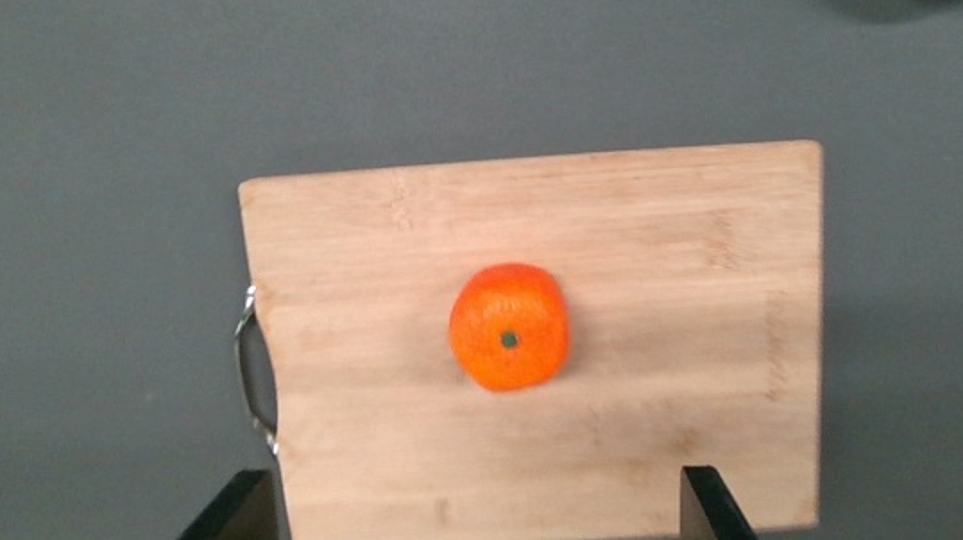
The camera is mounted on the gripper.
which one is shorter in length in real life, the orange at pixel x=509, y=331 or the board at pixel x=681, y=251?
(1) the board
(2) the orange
(2) the orange
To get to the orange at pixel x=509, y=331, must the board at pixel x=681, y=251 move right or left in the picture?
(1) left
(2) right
(1) left
